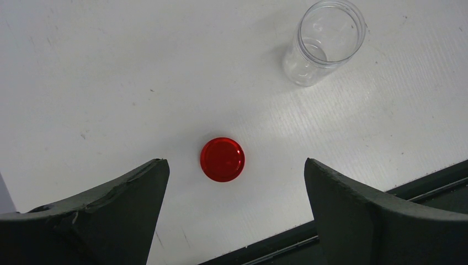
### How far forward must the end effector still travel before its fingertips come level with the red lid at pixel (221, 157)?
Roughly 117 mm

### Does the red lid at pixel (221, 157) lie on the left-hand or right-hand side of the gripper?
Left

